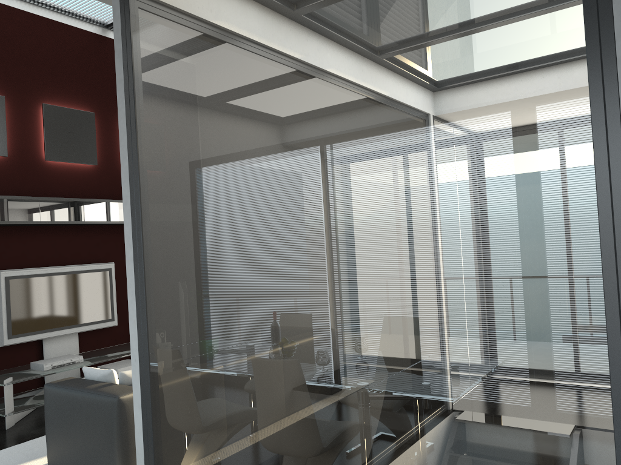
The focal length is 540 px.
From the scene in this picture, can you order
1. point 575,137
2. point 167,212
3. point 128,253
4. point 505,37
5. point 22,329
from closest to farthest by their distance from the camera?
point 575,137
point 505,37
point 167,212
point 128,253
point 22,329

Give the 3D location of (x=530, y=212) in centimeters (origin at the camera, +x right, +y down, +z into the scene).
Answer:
(54, -5, 132)

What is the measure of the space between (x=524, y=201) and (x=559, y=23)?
0.43m

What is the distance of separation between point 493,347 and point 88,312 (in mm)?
6035

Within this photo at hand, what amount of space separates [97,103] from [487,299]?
265 inches

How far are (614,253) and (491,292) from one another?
0.29 metres

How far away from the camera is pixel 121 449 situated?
137 inches

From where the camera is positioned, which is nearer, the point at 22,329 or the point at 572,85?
the point at 572,85

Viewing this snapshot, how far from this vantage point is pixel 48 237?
6.34 meters

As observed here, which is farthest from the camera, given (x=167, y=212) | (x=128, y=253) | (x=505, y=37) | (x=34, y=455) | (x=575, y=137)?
(x=34, y=455)

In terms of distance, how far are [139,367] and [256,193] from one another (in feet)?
3.04

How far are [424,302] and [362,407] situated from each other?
38 centimetres

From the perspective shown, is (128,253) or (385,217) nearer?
(385,217)

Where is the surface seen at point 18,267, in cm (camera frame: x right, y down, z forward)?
(-328, 39, 603)

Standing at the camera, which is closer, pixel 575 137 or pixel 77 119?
pixel 575 137

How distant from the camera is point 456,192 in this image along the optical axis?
1422 mm

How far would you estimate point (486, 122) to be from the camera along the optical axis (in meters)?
1.37

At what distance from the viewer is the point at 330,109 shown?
1.64 meters

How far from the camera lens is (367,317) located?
1582 millimetres

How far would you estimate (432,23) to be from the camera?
1452 millimetres

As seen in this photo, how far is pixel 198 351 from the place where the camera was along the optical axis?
1.99 meters

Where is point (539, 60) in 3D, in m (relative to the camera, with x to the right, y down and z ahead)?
(0.55, -0.42, 1.30)

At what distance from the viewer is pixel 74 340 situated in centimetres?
645
